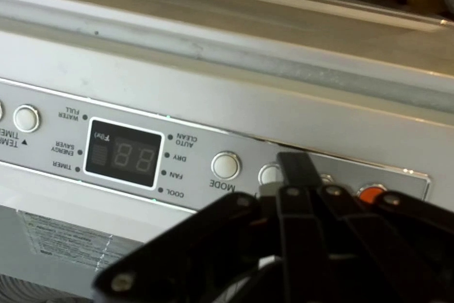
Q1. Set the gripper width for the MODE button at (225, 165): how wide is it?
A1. 1.5 centimetres

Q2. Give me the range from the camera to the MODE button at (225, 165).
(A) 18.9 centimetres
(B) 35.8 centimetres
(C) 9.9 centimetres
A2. A

